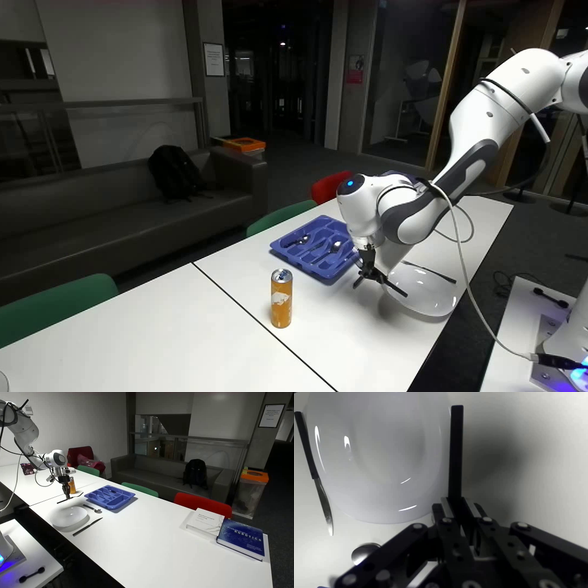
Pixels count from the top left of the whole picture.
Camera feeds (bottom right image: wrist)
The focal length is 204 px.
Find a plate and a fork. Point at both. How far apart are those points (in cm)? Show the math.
Plate: pixel (383, 449), depth ≈ 28.8 cm
Fork: pixel (456, 452), depth ≈ 16.3 cm
Difference across the image ≈ 8.2 cm
Depth difference = 28.8 - 16.3 = 12.5 cm
Total distance = √(difference across the image² + depth difference²) = √(8.2² + 12.5²) = 14.9 cm
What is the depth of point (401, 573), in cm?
10.0
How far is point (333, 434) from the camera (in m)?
0.304
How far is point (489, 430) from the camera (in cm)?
22.8
